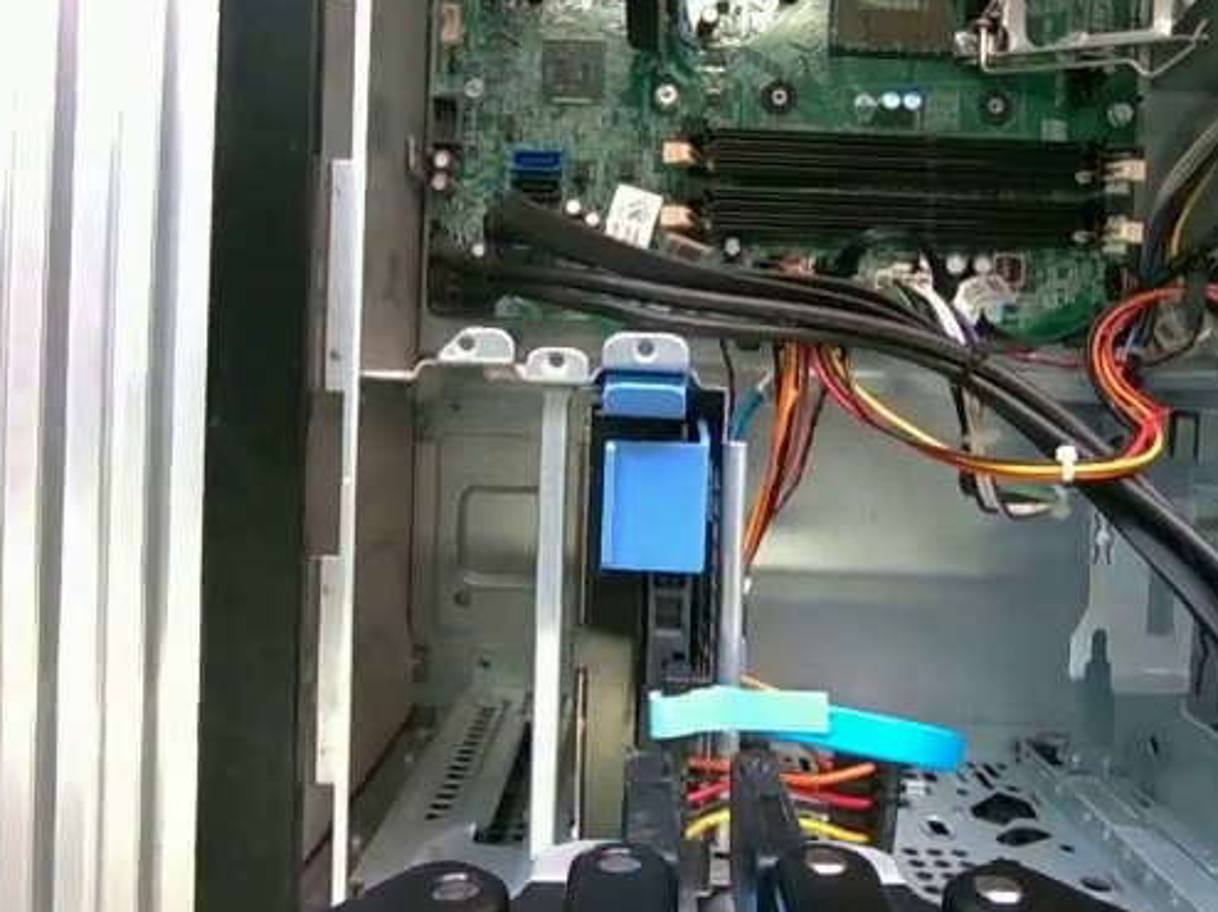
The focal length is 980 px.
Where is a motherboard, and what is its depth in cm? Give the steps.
Pixel: (716, 16)
Opposite edges: (434, 44), (1136, 69)
Apparent size = sqrt((1136 - 434)^2 + (69 - 44)^2) = 702 px
Physical size ≈ 24.4 cm
Depth = focal length * physical size / apparent size = 980 * 24.4 / 702 = 34.1 cm
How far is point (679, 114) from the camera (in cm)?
33.8
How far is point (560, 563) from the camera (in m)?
0.201
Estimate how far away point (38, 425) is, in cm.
35.6
